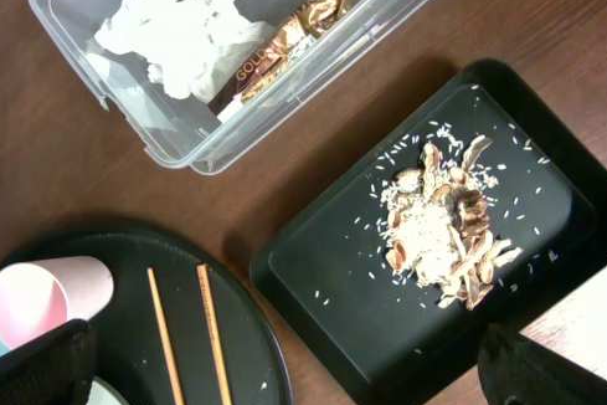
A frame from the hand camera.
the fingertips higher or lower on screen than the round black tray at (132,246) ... lower
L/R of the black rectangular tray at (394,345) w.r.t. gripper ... right
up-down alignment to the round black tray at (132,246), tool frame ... 141 mm down
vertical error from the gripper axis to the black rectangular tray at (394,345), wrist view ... 208 mm down
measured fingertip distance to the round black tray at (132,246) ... 341 mm
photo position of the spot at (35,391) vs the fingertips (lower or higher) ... lower
